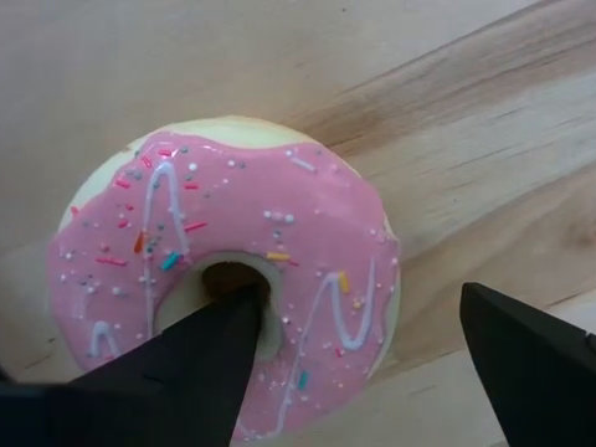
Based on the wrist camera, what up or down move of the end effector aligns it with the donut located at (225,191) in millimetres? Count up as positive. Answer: +35
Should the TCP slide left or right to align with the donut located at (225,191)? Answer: left
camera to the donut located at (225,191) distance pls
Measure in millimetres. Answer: 80
